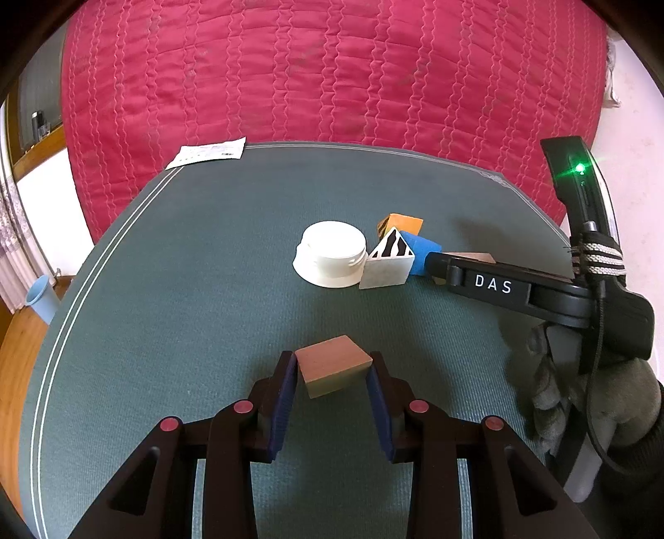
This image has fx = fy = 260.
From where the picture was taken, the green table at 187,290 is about 7.1 inches away.
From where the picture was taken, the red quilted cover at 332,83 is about 15.8 inches away.
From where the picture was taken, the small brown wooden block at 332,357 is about 4.5 inches away.
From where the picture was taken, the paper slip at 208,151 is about 15.3 inches away.
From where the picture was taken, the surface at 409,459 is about 2.5 inches away.
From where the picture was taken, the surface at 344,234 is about 8.0 inches away.
